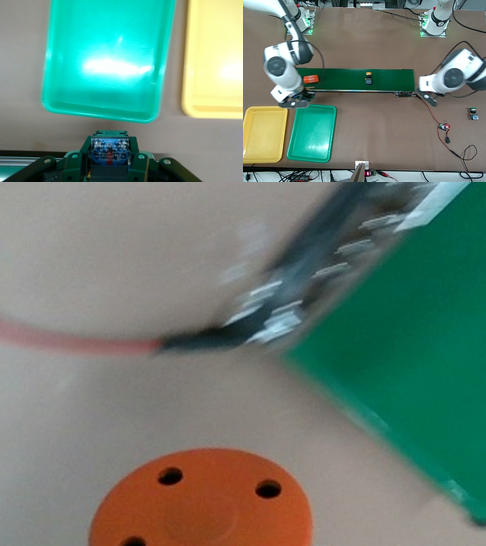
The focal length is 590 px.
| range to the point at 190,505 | 0.121 metres |
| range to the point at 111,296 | 0.317 metres |
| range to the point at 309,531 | 0.116 metres |
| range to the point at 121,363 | 0.332 metres |
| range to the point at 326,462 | 0.365 metres |
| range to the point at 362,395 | 0.273 metres |
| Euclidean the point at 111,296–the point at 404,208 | 0.159 metres |
